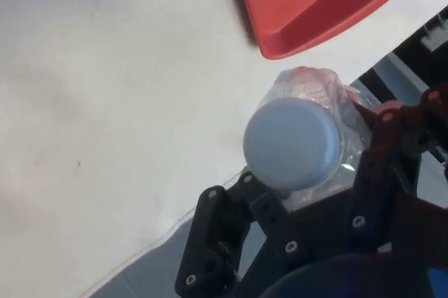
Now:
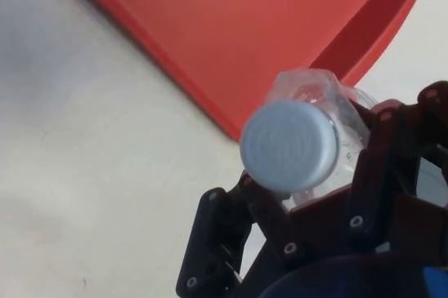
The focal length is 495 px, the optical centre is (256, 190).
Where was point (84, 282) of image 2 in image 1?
[79, 164]
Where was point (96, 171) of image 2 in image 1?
[128, 57]
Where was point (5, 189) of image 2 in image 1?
[40, 63]
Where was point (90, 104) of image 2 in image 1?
out of view
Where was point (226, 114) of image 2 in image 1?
[258, 17]
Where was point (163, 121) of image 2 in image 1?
[204, 14]
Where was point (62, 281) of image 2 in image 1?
[61, 161]
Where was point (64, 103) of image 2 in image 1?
out of view
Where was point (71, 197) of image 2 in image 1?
[97, 79]
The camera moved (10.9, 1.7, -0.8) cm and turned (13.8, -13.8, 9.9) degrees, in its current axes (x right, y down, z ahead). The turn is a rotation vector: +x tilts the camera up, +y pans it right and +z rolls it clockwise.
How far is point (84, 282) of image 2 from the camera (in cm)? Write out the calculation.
Same point in image 1: (79, 164)
Lens distortion: small
Corrected for the turn = (79, 164) rotated by (-13.8, 13.8, -9.9) degrees = (211, 303)
Disparity in x = 211 - 84 = 127 px
Pixels from centre = 211 - 256 = -45 px
Depth = (focal length × move right - pixels from centre × move ahead) / disparity = (495 × 10.9 - (-45) × (-0.8)) / 127 = (5395.5 - 36) / 127 = 5359.5 / 127 = 42.2 cm
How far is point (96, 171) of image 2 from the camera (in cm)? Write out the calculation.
Same point in image 1: (128, 57)
Lens distortion: small
Corrected for the turn = (128, 57) rotated by (-13.8, 13.8, -9.9) degrees = (242, 194)
Disparity in x = 242 - 96 = 146 px
Pixels from centre = 242 - 256 = -14 px
Depth = (focal length × move right - pixels from centre × move ahead) / disparity = (495 × 10.9 - (-14) × (-0.8)) / 146 = (5395.5 - 11.2) / 146 = 5384.3 / 146 = 36.9 cm
